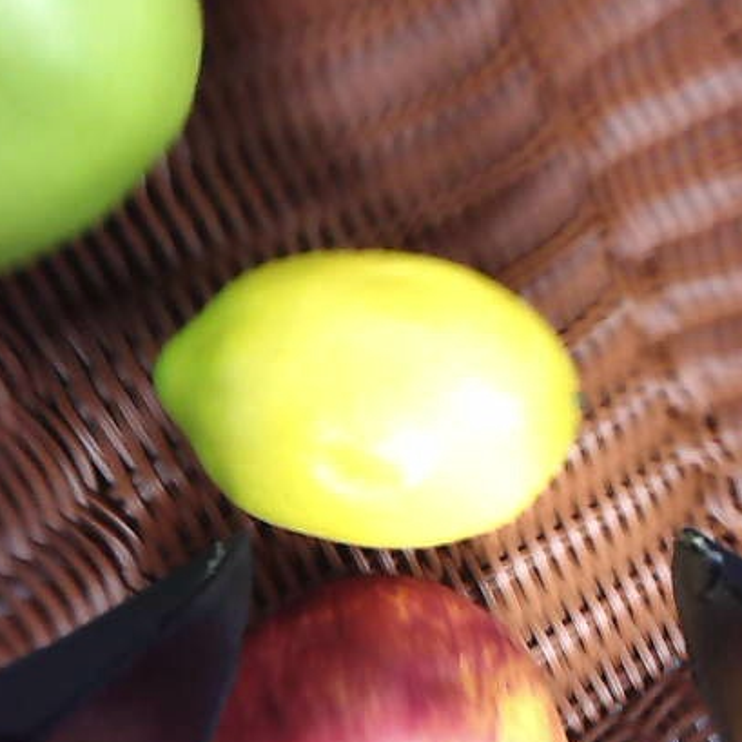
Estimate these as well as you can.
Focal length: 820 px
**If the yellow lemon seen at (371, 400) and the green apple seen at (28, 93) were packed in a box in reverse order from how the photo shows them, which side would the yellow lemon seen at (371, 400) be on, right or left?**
Left

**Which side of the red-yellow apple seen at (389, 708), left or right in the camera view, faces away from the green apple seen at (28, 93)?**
Right

